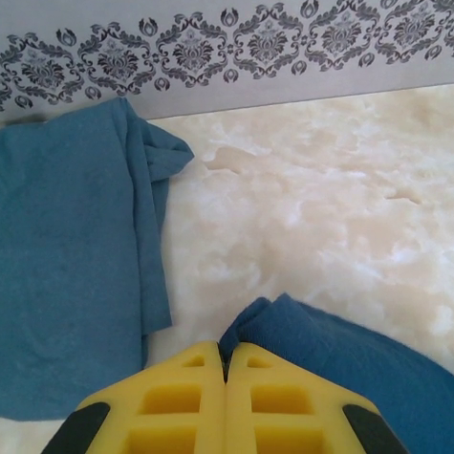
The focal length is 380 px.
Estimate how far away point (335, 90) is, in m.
0.35
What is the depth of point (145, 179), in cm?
28.6
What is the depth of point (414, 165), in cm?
33.1
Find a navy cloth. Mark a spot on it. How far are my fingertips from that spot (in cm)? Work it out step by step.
Where the fingertips would meet: at (226, 365), depth ≈ 9.4 cm
Navy cloth: at (45, 296), depth ≈ 25.1 cm
Forward = object depth − fingertip depth = 25.1 − 9.4 = 15.7 cm
Right of the fingertips ≈ -12.0 cm
Down from the fingertips ≈ 1.2 cm
Straight-line distance = √(forward² + right² + down²) = √(15.7² + (-12.0)² + 1.2²) = 19.8 cm
